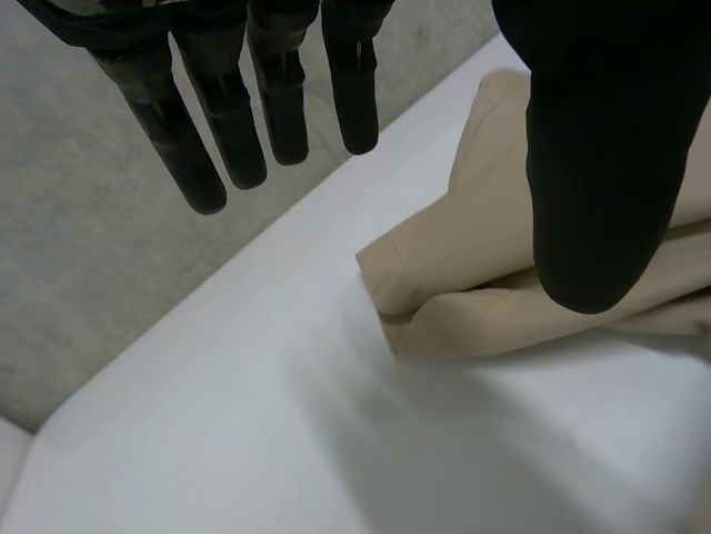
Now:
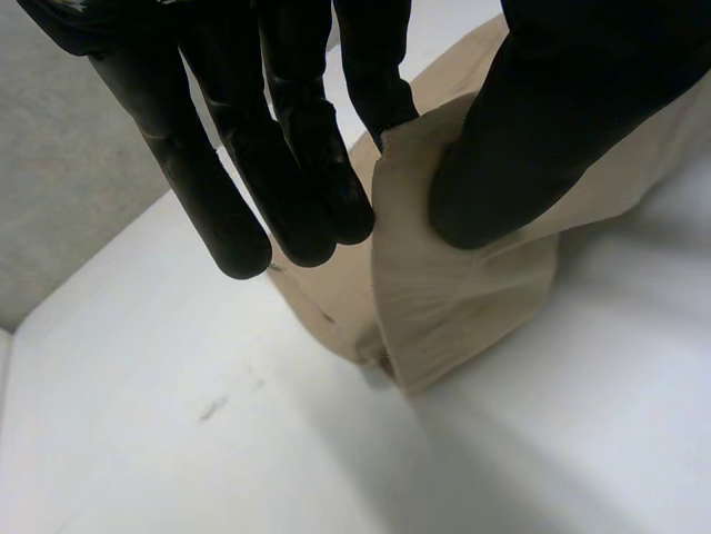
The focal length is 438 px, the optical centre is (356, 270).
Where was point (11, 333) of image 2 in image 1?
[32, 434]
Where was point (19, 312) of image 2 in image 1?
[45, 405]
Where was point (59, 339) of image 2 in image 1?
[77, 469]
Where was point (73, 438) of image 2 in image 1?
out of view
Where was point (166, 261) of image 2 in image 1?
[241, 359]
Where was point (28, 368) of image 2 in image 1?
[27, 514]
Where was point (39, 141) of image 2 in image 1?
[89, 182]
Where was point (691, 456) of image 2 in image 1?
out of view
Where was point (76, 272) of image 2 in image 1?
[121, 352]
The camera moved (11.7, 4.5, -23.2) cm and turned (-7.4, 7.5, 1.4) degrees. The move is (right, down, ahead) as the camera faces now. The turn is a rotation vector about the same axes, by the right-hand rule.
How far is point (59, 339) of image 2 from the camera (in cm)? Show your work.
Match in image 1: (77, 469)
Lens distortion: small
With the camera's turn undone = (77, 469) rotated by (7.4, -7.5, -1.4) degrees = (11, 427)
Shift in y = 427 − 339 = 88 px
Pixels from centre = 427 − 270 = 157 px
Depth = (focal length × move down − pixels from centre × move ahead) / shift = (438 × 4.5 − 157 × (-23.2)) / 88 = (1971 − (-3642.4)) / 88 = 5613.4 / 88 = 63.8 cm
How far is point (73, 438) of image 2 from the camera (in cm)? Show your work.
Match in image 1: out of view, so can't triangulate
Depth ≈ 44.6 cm
